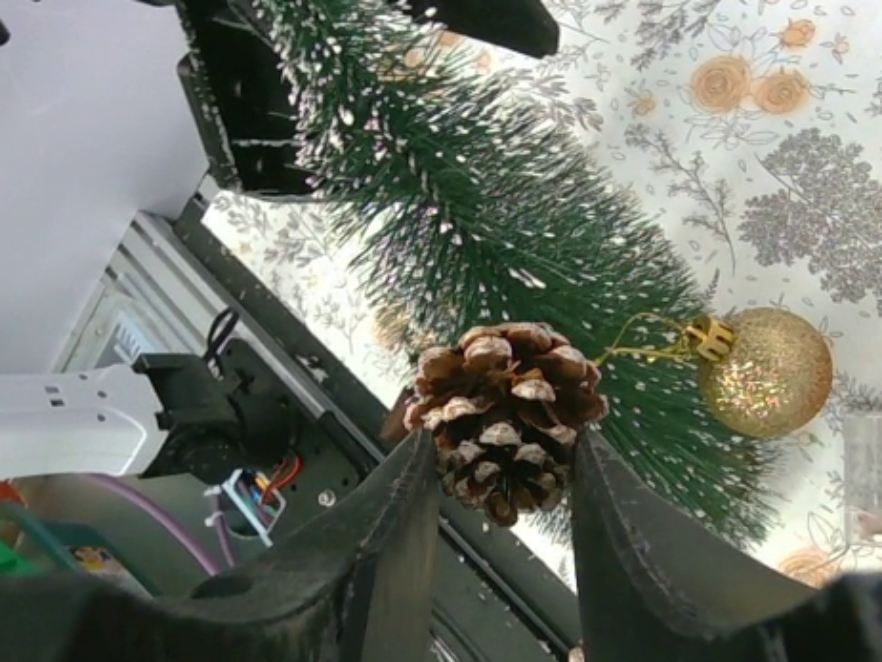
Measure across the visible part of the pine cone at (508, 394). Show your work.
Physical span ≈ 3.5 cm
Edges: (456, 496), (543, 326)
Span in the image = sqrt((543 - 456)^2 + (496 - 326)^2) = 191 px
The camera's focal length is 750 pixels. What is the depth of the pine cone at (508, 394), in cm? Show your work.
Depth = focal length * physical span / span in the image = 750 * 3.5 / 191 = 13.7 cm
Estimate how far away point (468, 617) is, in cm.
54.9
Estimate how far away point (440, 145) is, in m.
0.177
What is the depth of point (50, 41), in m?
0.627
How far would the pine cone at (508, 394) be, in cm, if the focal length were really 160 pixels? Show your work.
Depth = focal length * physical span / span in the image = 160 * 3.5 / 191 = 2.9 cm
